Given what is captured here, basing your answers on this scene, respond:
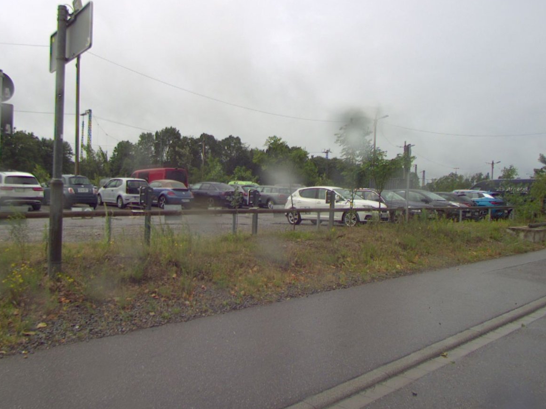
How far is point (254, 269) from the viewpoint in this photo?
24.4 feet

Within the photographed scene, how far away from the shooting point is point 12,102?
6351 mm

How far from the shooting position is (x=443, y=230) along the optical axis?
13.3m

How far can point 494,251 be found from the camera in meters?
12.1

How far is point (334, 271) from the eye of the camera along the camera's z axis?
8.01m

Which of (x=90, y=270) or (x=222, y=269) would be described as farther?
(x=222, y=269)

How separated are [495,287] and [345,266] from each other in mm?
2333

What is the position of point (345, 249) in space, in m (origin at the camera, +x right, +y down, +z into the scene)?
(1.36, 0.85, 9.26)

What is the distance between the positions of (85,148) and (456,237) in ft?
60.9

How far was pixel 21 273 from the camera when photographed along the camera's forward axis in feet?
16.8

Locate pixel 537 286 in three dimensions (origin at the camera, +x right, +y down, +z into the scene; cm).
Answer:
(428, 129, 828)

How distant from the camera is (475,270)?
9437 millimetres

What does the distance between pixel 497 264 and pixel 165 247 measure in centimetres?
686

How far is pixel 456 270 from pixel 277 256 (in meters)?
3.60

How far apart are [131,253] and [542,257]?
9992 mm

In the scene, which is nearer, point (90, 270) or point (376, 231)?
point (90, 270)

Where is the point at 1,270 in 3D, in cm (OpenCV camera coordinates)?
(-341, 81, 554)

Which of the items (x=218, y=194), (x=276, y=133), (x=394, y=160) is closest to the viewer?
(x=276, y=133)

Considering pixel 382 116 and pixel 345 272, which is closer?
pixel 345 272

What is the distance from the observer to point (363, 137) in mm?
13310

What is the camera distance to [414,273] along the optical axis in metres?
8.76

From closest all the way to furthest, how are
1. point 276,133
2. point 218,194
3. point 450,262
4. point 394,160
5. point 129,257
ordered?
1. point 129,257
2. point 276,133
3. point 450,262
4. point 394,160
5. point 218,194

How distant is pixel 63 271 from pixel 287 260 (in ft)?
12.5
